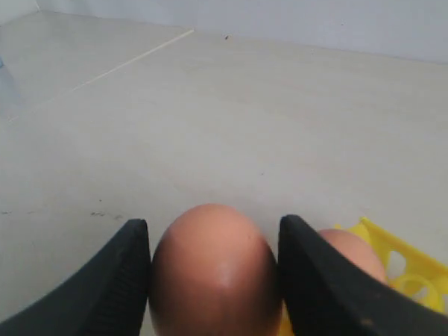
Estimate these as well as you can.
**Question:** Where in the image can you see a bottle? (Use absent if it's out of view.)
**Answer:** absent

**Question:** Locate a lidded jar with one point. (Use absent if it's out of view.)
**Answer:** absent

